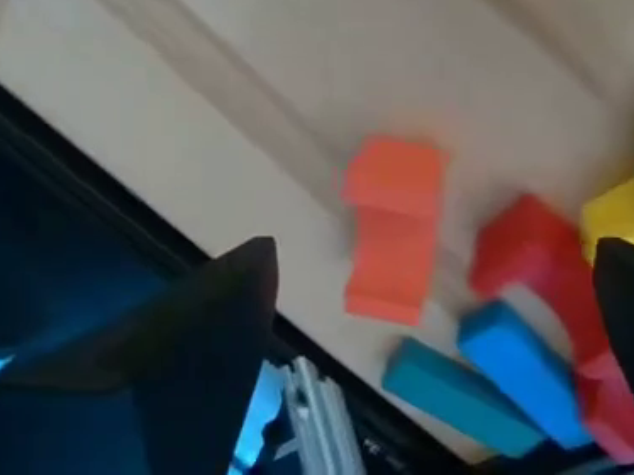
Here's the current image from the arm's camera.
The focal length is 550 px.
Operator: As seen in the frame, should the blue block near column 428, row 379 be carried up or down to reach the orange block near column 397, row 167?
Robot: up
Operator: Which direction, right or left, would a robot push the yellow-green block near column 631, row 212 to get it to the blue block near column 428, row 379?
Robot: left
Operator: Tell me whether the blue block near column 428, row 379 needs to go down or up in the image to reach the yellow-green block near column 631, row 212.
Robot: up
Operator: Which way must the orange block near column 397, row 167 move to reach the yellow-green block near column 631, row 212, left or right?
Robot: right
Operator: Would the gripper's fingertips pass the yellow-green block near column 631, row 212 on a forward move of 0.9 inches?
Robot: no
